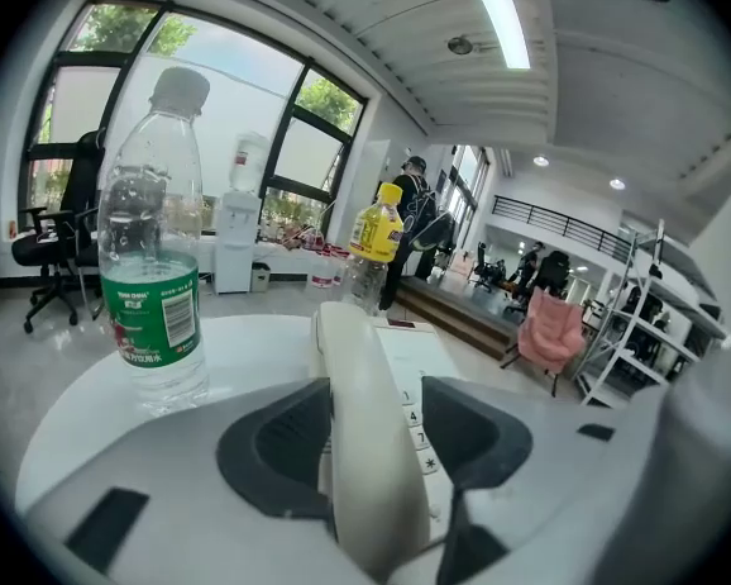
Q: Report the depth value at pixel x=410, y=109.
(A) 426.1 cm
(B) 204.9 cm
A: (B)
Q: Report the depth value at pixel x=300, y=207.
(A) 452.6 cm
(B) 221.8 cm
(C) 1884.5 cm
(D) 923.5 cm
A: (B)
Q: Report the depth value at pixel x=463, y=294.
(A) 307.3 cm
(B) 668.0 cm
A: (A)
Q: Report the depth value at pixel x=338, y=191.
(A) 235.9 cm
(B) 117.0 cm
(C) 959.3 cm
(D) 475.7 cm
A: (A)
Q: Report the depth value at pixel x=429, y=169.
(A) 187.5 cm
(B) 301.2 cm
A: (B)
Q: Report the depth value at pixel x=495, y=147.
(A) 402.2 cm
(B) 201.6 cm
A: (B)
